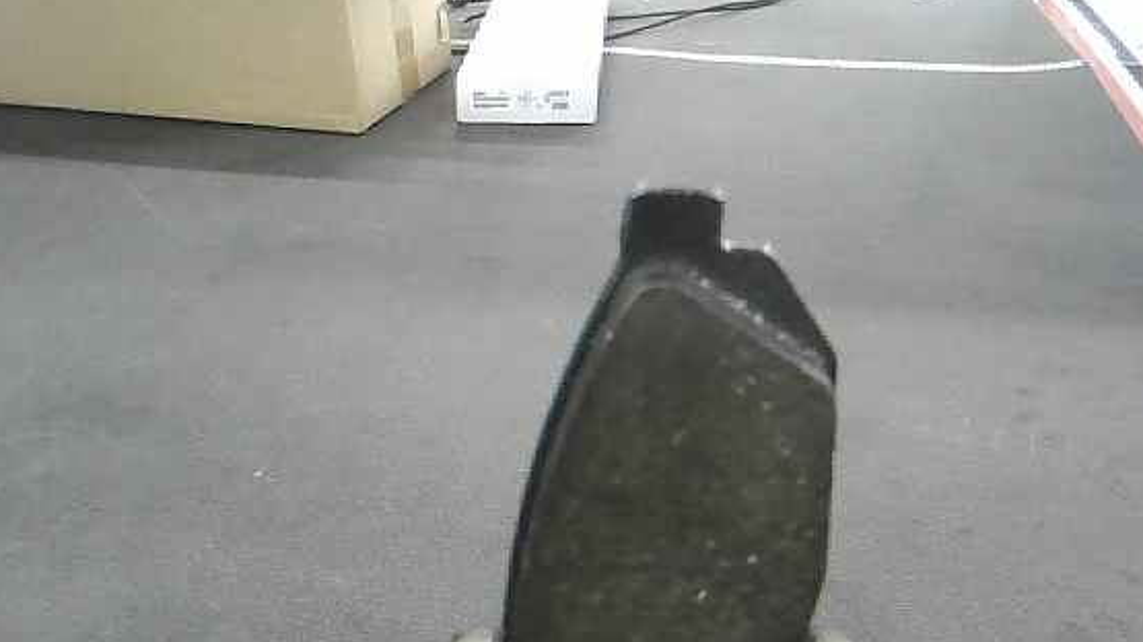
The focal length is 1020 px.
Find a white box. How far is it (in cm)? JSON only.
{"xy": [536, 60], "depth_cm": 104.3}
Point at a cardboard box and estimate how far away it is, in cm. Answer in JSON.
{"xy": [219, 52], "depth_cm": 96.9}
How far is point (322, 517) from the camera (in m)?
0.521
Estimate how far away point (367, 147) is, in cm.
96.8
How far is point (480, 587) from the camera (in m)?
0.480
